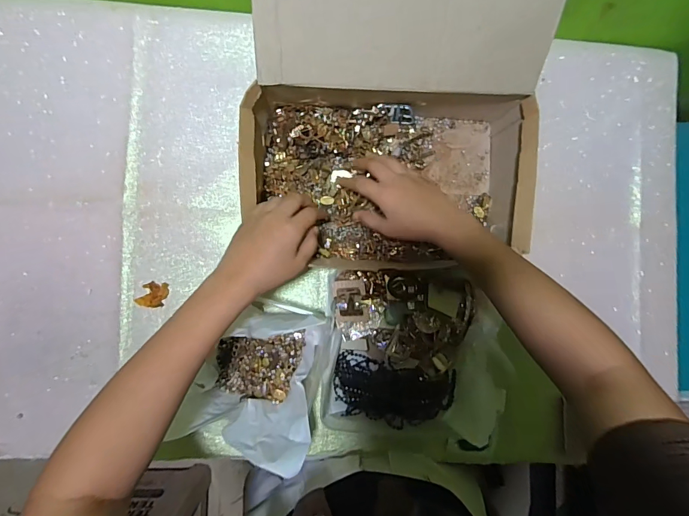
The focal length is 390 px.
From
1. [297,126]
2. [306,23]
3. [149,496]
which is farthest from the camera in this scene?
[149,496]

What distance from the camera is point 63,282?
0.507m

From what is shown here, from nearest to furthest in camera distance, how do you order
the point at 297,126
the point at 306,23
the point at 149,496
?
the point at 306,23 < the point at 297,126 < the point at 149,496

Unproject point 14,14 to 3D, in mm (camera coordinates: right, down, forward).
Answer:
(-439, -324, 517)

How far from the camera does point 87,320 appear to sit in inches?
20.12

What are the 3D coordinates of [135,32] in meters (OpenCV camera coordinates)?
(-0.281, -0.303, 0.523)

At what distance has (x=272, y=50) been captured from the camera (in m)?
0.411

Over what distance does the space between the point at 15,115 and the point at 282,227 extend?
418 mm

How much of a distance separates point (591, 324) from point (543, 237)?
11.09 inches

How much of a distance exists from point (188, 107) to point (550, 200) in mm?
533

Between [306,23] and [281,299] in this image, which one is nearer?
[306,23]

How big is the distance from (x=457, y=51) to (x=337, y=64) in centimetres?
13.3

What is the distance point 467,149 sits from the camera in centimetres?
54.7

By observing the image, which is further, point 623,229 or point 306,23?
point 623,229

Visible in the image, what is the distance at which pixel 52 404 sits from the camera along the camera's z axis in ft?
1.645

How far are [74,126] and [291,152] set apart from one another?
0.953 ft

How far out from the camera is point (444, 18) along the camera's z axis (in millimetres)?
408

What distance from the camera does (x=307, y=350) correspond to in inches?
19.91

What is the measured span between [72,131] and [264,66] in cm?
29.6

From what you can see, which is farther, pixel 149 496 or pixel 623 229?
pixel 149 496

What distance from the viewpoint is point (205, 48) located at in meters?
0.527

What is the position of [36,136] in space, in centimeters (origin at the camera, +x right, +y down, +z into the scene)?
(-40.2, -15.9, 51.0)

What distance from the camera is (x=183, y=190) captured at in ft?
1.725
